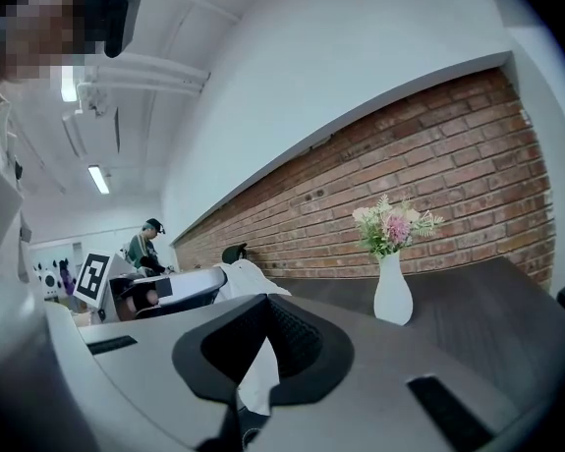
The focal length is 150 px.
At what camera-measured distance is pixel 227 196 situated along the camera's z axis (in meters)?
1.034

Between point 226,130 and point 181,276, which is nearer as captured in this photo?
point 181,276

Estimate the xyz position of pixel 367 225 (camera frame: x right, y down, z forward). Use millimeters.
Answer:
(183, 0, 297)

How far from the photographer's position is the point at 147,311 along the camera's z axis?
0.104 m

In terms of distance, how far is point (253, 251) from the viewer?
1.128 m

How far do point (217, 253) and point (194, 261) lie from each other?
1080mm

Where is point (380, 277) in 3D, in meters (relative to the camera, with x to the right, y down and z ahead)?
(0.247, 0.130, 0.332)

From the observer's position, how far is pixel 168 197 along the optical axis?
2430 mm

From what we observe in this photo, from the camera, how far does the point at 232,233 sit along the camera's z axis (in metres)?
1.280

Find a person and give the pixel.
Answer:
[146, 246]

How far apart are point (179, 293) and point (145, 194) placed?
14.671ft

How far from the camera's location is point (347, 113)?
454 mm

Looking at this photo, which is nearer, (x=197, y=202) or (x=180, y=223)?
(x=197, y=202)

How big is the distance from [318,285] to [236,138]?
1.006 m

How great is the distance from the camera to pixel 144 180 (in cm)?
259.3

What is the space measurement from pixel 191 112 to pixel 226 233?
5.072ft

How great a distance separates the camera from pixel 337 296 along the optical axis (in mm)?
558

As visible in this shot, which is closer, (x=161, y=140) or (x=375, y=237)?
(x=375, y=237)
